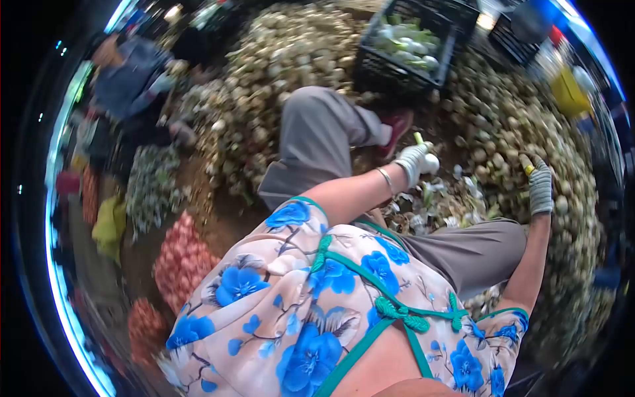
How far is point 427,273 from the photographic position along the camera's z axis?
9.46 inches

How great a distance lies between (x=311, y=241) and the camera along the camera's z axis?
0.230 m

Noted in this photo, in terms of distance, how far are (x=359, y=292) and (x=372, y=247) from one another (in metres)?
0.066

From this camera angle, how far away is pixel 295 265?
183mm

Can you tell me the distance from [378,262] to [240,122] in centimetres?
62.3

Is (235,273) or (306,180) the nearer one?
(235,273)

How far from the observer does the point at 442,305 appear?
0.199 m

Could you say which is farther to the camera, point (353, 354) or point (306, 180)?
point (306, 180)

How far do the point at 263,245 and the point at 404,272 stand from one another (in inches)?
6.32

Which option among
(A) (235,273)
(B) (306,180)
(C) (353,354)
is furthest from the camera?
(B) (306,180)

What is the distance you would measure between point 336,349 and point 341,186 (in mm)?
244

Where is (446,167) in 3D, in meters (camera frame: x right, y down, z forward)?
(0.472, -0.136, 0.729)

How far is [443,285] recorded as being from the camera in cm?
23.4

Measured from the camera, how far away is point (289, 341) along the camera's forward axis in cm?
10.9

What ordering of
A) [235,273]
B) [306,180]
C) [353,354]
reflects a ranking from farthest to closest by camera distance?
[306,180]
[235,273]
[353,354]

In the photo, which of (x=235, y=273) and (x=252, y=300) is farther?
(x=235, y=273)

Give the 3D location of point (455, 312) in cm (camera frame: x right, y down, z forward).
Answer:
(16.3, 14.7, 20.0)

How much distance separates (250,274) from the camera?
152 millimetres

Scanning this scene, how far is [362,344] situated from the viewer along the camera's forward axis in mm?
131

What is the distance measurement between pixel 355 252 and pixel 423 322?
0.106 meters

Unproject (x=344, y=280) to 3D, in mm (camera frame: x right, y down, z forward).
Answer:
(11, 71, 170)

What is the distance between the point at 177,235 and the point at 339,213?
0.754 m

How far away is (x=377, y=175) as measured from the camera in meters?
0.338
